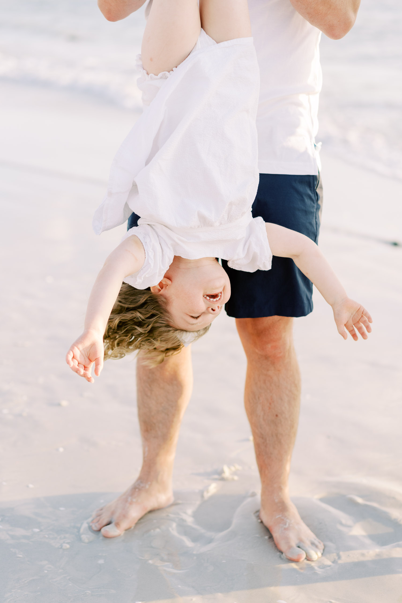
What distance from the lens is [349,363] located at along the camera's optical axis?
311cm

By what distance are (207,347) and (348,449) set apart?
99 cm

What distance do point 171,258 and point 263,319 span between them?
483 millimetres

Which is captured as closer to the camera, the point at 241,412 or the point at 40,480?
the point at 40,480

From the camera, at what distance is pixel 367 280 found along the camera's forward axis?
3861mm

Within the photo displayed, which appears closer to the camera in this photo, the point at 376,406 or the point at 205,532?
the point at 205,532

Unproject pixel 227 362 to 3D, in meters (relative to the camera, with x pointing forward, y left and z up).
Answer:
(3.16, -0.14, -0.31)

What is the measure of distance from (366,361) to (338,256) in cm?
123

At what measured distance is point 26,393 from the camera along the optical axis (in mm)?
2805

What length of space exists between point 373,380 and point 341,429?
413 millimetres

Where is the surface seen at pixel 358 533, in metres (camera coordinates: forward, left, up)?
(2.14, -0.55, -0.81)

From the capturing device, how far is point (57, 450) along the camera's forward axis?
2.50 meters

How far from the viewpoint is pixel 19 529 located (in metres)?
2.12

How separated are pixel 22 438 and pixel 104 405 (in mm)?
410

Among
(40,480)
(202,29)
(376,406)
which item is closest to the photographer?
(202,29)

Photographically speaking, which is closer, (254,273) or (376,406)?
(254,273)

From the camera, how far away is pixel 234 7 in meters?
1.80

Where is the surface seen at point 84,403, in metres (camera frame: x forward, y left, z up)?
(2.80, 0.53, -0.46)

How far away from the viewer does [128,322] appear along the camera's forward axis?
6.66ft

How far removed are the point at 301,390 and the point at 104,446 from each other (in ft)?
2.81

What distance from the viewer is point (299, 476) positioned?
246 cm

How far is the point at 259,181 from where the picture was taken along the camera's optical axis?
206 cm

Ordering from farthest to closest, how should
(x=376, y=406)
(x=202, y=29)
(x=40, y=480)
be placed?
(x=376, y=406) → (x=40, y=480) → (x=202, y=29)
